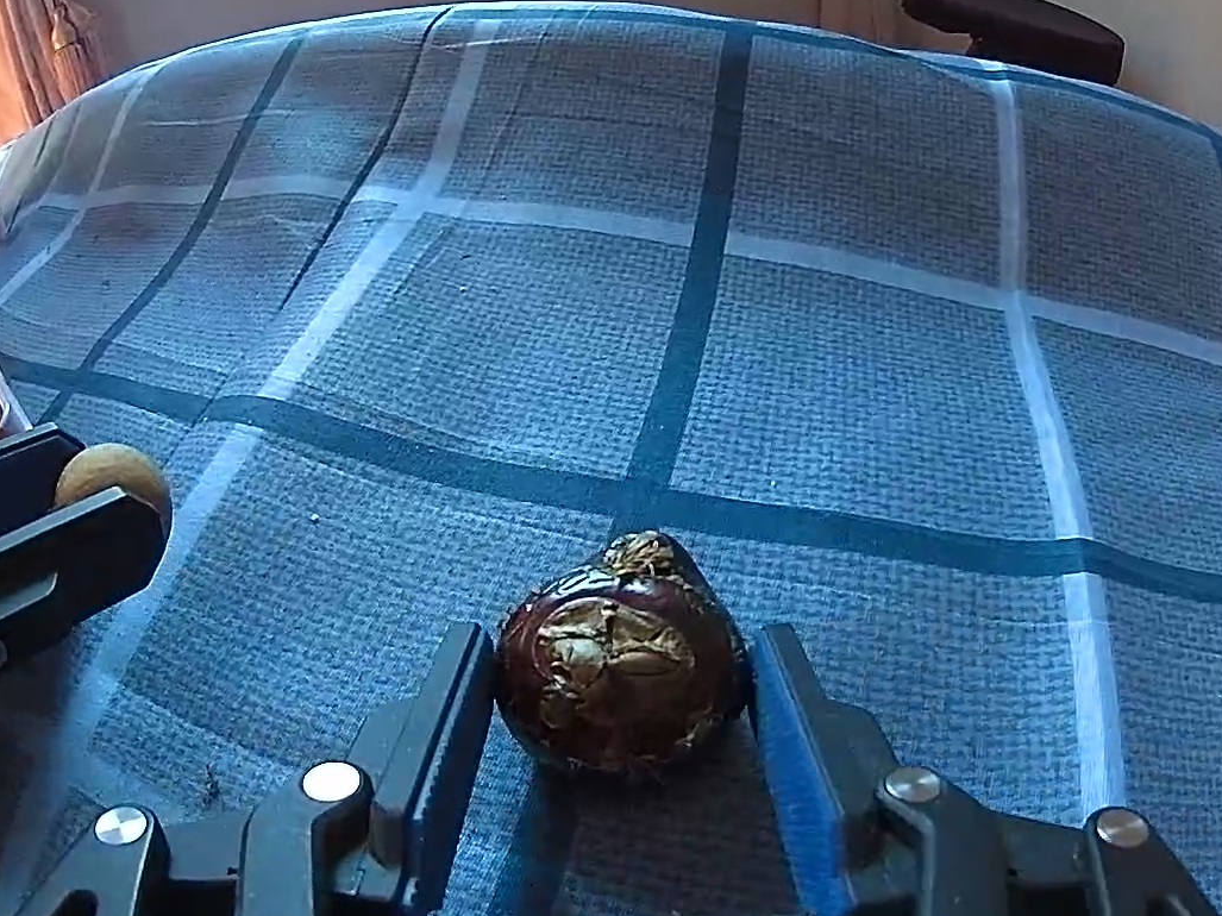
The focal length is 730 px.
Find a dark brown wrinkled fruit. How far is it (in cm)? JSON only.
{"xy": [622, 672], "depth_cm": 10.8}
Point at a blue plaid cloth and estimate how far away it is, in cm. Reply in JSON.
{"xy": [947, 350], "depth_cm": 20.0}
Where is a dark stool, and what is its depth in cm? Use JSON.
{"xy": [1013, 27], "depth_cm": 131.7}
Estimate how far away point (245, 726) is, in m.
0.128
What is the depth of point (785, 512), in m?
0.161
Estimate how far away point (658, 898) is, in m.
0.107
